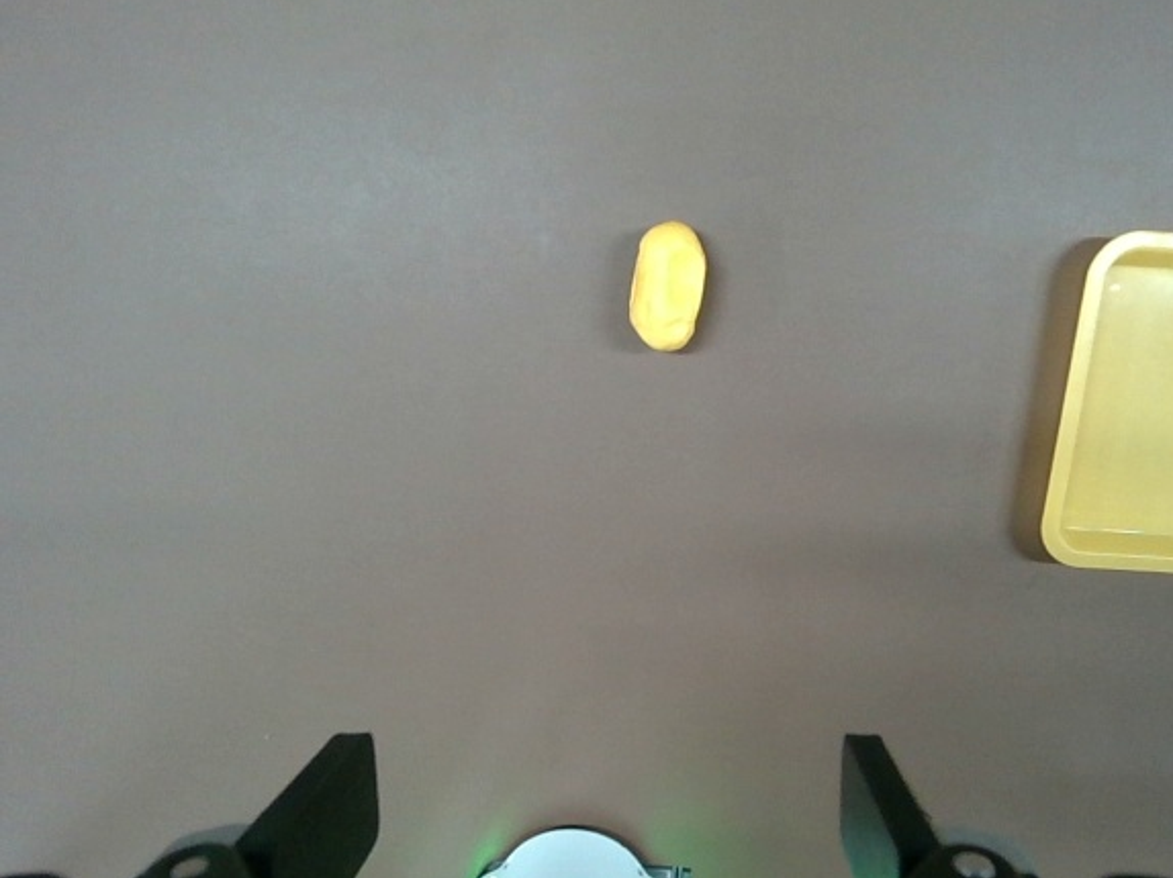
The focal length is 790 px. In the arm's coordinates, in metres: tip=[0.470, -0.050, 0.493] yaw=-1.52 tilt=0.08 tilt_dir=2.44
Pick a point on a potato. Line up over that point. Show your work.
Potato: pixel (669, 288)
Going straight down, the gripper lands at: (681, 475)
Offset right in the image ≈ -0.005 m
Offset up in the image ≈ 0.142 m
Image right, in the arm's axes = (cos(yaw), sin(yaw)) = (cos(-1.52), sin(-1.52)) = (0.051, -0.999)
Image up, in the arm's axes = (-sin(yaw), cos(yaw)) = (0.999, 0.051)
Move = offset right · image right + offset up · image up = -0.005 · (0.051, -0.999) + 0.142 · (0.999, 0.051) = (0.142, 0.012) m
Goal = tip + move = (0.470, -0.050) + (0.142, 0.012) = (0.612, -0.038) m
Length of the move = √(0.142² + 0.012²) = 0.143 m
Lined up before moving (within 0.02 m)? 0.143 ≥ 0.02, so no
